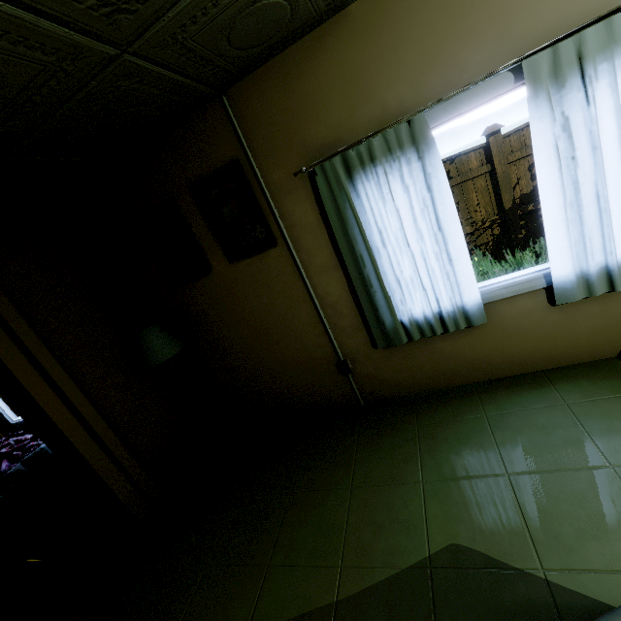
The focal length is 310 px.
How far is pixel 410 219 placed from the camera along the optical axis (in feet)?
7.18

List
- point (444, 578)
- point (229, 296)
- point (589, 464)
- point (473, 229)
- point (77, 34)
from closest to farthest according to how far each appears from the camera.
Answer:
1. point (77, 34)
2. point (444, 578)
3. point (589, 464)
4. point (229, 296)
5. point (473, 229)

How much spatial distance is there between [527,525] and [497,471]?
332 millimetres

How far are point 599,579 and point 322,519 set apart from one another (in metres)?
1.41

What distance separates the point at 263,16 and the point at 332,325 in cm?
205

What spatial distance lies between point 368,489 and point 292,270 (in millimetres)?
1739

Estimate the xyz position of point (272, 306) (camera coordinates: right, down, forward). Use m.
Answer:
(-0.35, -0.04, 2.81)

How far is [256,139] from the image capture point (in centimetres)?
226

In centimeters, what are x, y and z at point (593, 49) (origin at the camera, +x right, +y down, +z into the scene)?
(149, -138, 163)

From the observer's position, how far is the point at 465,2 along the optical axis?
1.71 meters

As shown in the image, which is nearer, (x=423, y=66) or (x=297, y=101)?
(x=423, y=66)

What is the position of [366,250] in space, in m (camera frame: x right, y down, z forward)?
(0.42, -0.45, 2.34)

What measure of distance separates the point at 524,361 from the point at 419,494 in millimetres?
1358

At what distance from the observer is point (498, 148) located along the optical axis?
5.78 metres

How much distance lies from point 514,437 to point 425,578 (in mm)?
1046

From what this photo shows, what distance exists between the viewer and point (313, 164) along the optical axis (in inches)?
85.4

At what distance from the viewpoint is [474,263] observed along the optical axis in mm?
6367

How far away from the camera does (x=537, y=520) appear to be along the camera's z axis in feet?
5.24

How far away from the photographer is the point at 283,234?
2506mm

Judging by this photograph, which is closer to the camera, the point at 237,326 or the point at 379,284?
the point at 379,284

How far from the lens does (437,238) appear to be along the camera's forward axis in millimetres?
2205

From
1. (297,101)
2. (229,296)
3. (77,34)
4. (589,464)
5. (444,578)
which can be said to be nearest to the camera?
(77,34)

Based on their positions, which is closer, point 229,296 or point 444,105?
point 444,105
